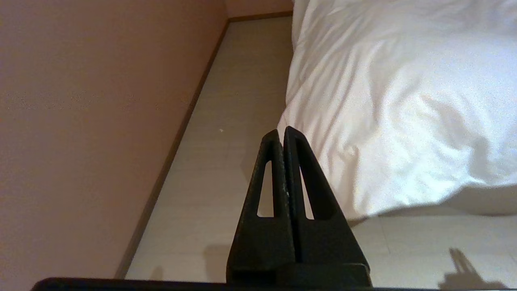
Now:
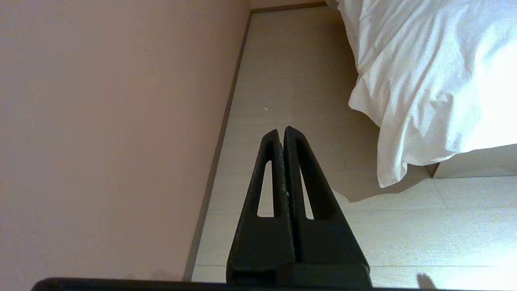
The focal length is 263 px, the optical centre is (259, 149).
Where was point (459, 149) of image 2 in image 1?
[367, 210]
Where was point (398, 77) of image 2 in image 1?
[311, 119]
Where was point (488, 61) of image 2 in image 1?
[397, 109]
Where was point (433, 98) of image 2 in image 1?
[341, 149]
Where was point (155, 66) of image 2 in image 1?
[46, 107]
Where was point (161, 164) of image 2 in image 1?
[54, 213]
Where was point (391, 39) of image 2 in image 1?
[311, 73]
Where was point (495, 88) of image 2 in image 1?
[406, 141]
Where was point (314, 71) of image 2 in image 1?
[278, 88]
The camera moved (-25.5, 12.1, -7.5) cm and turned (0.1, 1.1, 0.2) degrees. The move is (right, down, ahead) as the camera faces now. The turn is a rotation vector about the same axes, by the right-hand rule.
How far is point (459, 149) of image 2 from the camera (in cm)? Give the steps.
Same point in image 1: (367, 210)
Lens distortion: small
With the camera's turn undone = (367, 210) rotated by (-0.1, -1.1, -0.2) degrees = (361, 210)
Disparity in x = 361 - 459 = -98 px
Pixels from centre = 361 - 259 = 102 px
Depth = (focal length · move right - pixels from centre · move ahead) / disparity = (263 · (-25.5) - 102 · (-7.5)) / (-98) = (-6706.5 - (-765)) / (-98) = -5941.5 / (-98) = 60.6 cm
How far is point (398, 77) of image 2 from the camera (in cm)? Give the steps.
Same point in image 1: (311, 119)
Lens distortion: small
With the camera's turn undone = (311, 119) rotated by (-0.1, -1.1, -0.2) degrees = (306, 119)
Disparity in x = 306 - 398 = -92 px
Pixels from centre = 306 - 259 = 47 px
Depth = (focal length · move right - pixels from centre · move ahead) / disparity = (263 · (-25.5) - 47 · (-7.5)) / (-92) = (-6706.5 - (-352.5)) / (-92) = -6354 / (-92) = 69.1 cm
